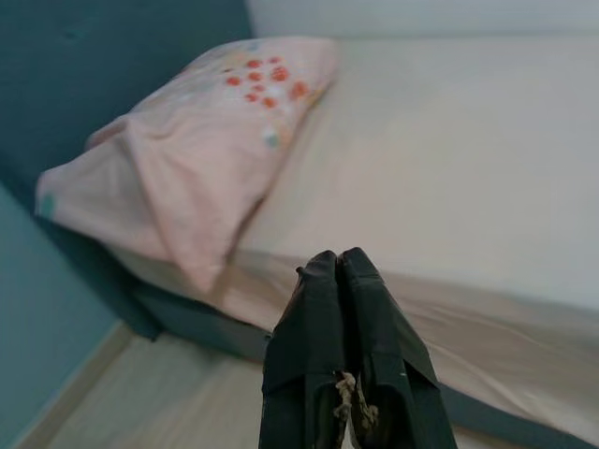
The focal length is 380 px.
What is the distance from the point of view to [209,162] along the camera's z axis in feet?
1.795

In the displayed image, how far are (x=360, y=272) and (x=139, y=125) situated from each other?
55.8 cm

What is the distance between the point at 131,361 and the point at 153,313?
16.8cm

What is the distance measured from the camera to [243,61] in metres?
0.756

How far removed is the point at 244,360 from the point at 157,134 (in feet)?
1.901

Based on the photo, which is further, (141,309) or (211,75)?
(141,309)

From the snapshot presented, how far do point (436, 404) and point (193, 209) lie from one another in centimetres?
48.8

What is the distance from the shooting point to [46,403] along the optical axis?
2.675 ft

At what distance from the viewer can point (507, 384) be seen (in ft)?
1.670

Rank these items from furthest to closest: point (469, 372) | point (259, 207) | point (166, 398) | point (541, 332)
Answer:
1. point (166, 398)
2. point (259, 207)
3. point (469, 372)
4. point (541, 332)

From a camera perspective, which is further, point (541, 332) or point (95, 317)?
point (95, 317)

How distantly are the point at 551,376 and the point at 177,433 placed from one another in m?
0.722

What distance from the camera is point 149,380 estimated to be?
91.0cm

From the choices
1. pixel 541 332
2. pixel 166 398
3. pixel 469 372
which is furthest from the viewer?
pixel 166 398

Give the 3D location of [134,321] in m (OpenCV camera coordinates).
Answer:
(-0.407, 0.248, 0.920)

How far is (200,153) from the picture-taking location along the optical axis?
1.810 ft

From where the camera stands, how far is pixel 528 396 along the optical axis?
0.505m

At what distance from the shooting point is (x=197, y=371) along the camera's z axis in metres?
0.903

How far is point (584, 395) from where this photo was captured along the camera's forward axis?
0.464m

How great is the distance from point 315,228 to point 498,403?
1.174 feet

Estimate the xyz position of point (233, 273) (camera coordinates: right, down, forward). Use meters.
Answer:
(-0.106, 0.084, 0.595)

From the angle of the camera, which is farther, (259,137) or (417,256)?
(259,137)

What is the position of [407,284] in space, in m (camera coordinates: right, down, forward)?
(0.136, 0.083, 0.485)
